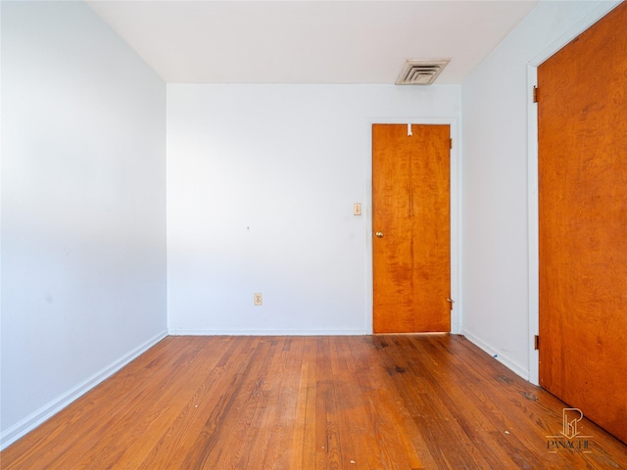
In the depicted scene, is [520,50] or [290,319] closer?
[520,50]

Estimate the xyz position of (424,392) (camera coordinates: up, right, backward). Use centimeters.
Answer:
(-98, 69, -171)

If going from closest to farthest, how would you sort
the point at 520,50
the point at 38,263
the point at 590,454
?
1. the point at 590,454
2. the point at 38,263
3. the point at 520,50

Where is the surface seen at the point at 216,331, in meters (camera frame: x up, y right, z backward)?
(-0.96, -0.97, -2.72)

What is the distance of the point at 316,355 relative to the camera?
2256 millimetres

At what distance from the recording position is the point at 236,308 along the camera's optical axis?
2.73 meters

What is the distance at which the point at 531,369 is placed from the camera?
1821mm

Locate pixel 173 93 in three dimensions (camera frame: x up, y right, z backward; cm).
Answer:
(140, -138, -271)

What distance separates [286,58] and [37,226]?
6.86ft

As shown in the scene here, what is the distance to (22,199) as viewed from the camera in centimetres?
140

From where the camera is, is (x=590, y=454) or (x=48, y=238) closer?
(x=590, y=454)

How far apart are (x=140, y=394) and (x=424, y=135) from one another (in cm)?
312

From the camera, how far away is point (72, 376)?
5.46ft

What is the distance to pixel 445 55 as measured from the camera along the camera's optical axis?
7.49 ft

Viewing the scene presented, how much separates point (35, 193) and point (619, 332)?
302 centimetres

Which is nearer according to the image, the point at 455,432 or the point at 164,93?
the point at 455,432

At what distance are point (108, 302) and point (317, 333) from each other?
1.76 meters

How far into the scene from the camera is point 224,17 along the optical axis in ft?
6.16

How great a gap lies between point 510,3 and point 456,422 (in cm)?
255

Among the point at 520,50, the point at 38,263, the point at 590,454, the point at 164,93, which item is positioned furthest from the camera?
the point at 164,93

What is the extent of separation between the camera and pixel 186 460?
121cm

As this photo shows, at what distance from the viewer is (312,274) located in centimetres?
273

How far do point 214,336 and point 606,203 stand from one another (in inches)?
118
